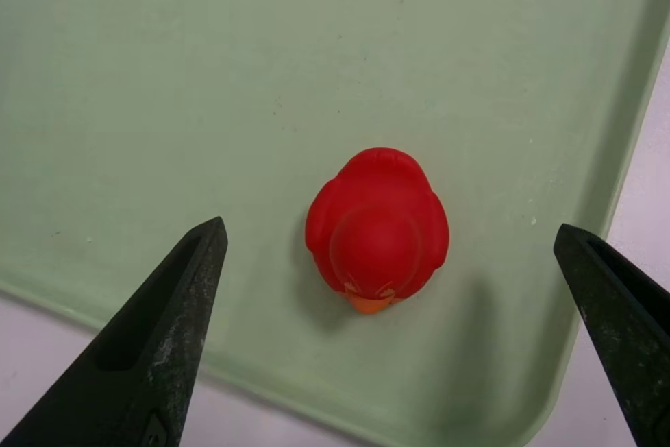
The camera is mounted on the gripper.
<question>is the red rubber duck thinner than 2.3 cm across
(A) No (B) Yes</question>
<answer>(A) No</answer>
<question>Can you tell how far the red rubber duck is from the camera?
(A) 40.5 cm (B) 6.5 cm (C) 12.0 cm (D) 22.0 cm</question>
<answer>(C) 12.0 cm</answer>
